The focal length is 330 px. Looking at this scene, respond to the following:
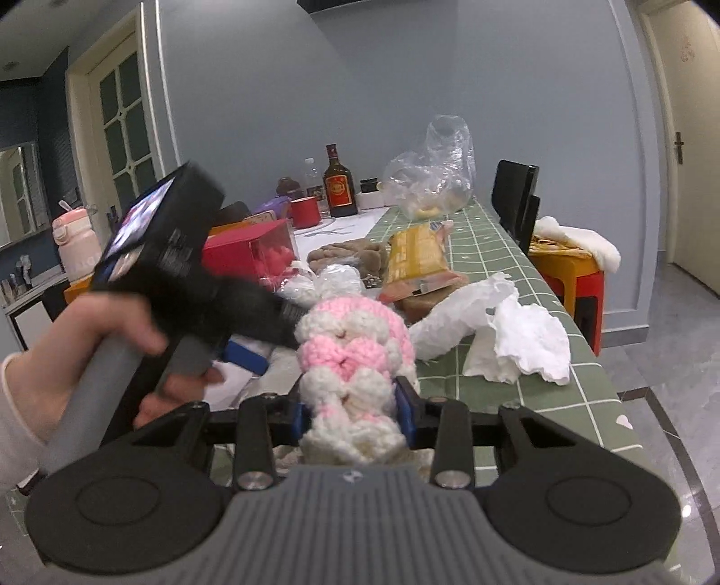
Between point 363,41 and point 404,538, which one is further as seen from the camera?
point 363,41

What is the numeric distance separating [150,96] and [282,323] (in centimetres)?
175.5

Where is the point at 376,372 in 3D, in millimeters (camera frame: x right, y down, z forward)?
(7, 24, 114)

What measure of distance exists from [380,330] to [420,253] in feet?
0.795

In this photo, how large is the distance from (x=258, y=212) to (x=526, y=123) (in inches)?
40.93

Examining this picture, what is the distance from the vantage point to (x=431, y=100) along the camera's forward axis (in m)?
1.050

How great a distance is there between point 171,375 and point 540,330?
0.906 ft

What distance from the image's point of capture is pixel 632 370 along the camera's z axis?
3.531 ft

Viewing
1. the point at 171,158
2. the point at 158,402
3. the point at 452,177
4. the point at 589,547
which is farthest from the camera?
the point at 171,158

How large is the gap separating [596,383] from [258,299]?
0.251 metres

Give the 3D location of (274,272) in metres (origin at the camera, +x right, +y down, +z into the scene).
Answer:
(-0.100, -0.038, 0.411)

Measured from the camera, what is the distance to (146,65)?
113.3cm

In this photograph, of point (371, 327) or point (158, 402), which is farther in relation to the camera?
point (158, 402)

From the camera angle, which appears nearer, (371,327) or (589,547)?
(589,547)

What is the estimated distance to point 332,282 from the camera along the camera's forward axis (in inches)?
14.80

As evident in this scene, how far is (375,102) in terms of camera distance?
1094 millimetres

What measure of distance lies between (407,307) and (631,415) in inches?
46.61

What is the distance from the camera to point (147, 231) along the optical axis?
0.461 feet

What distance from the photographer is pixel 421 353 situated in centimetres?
26.4

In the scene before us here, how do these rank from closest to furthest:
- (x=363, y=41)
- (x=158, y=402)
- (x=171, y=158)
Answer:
(x=158, y=402), (x=363, y=41), (x=171, y=158)

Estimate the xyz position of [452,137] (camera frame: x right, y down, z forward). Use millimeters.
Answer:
(326, -554, 999)

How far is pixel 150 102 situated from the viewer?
1218 mm

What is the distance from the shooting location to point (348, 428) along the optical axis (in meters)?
0.100
